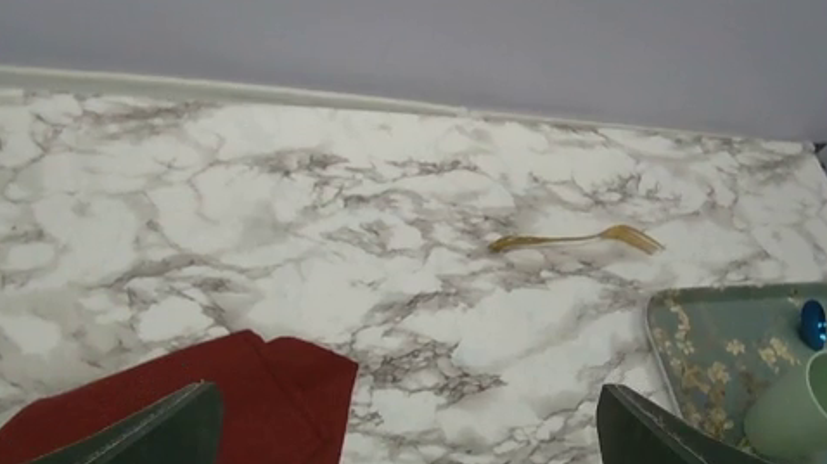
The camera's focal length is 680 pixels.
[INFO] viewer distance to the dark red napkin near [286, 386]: 553 millimetres.
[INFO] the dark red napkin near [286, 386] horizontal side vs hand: Left.
